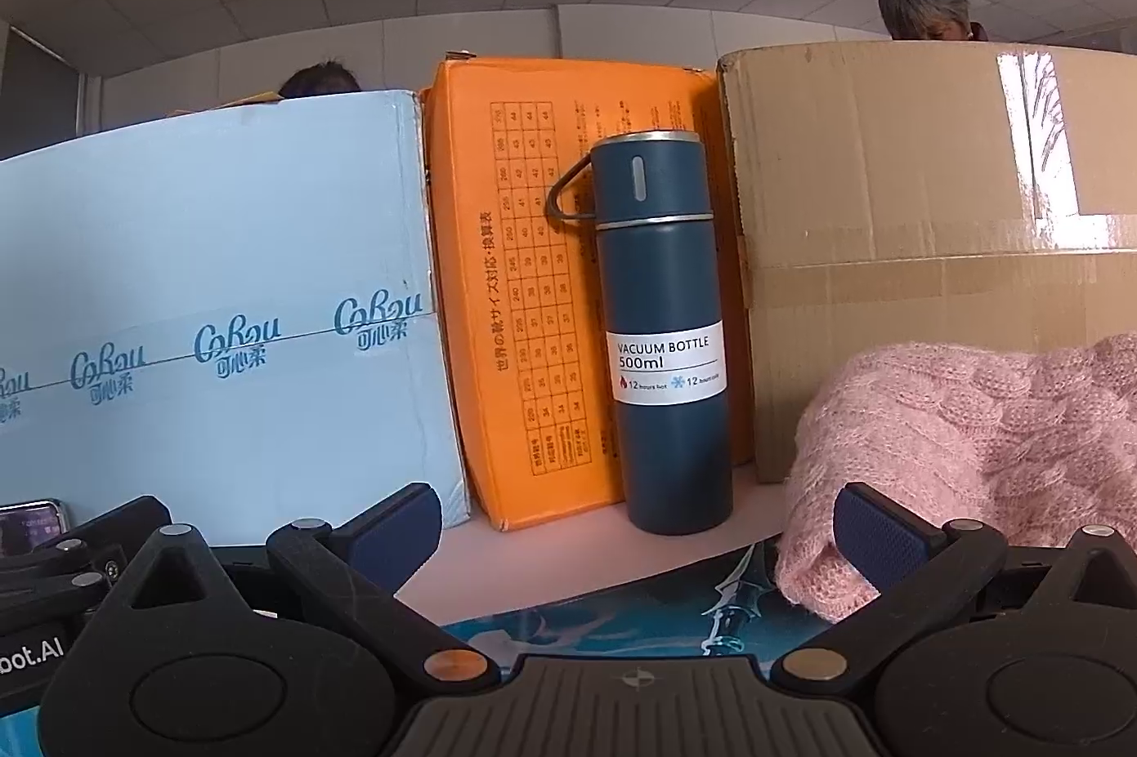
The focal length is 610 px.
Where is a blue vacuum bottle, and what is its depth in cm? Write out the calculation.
Pixel: (651, 216)
Edges: (619, 135), (670, 534)
Size in pixels = √((670 − 619)² + (534 − 135)²) = 402 px
True size ≈ 21.3 cm
Distance from the camera = focal length × true size / size in pixels = 610 × 21.3 / 402 = 32.3 cm
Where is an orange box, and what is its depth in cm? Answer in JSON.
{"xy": [506, 124], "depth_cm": 32.7}
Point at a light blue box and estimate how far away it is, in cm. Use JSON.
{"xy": [220, 327], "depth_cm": 27.5}
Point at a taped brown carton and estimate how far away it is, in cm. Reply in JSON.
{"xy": [1010, 198], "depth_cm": 31.1}
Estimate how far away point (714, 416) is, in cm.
32.2
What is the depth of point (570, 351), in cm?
35.5
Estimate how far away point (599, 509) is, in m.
0.368
